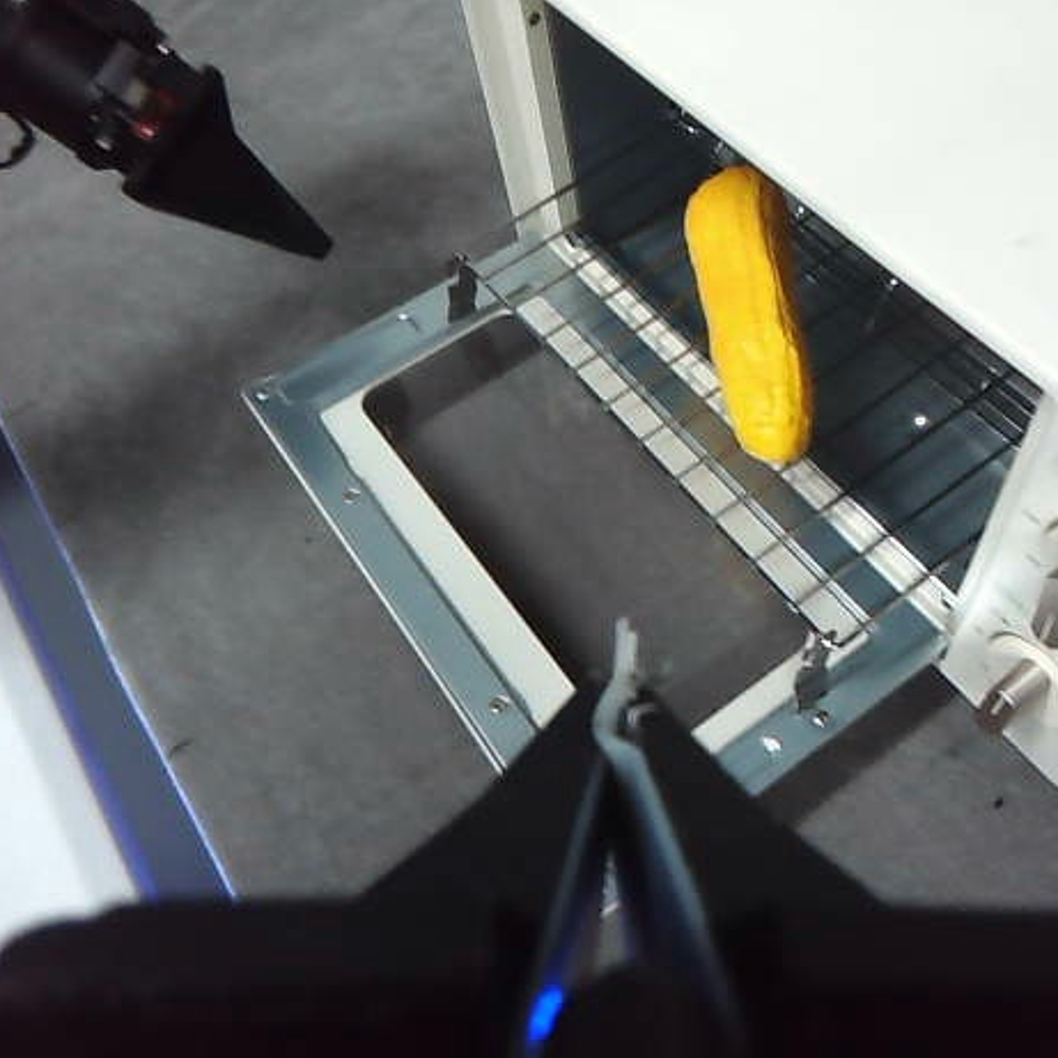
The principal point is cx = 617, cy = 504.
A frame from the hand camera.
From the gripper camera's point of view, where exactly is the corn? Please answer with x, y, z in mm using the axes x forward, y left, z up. (397, -47, 99)
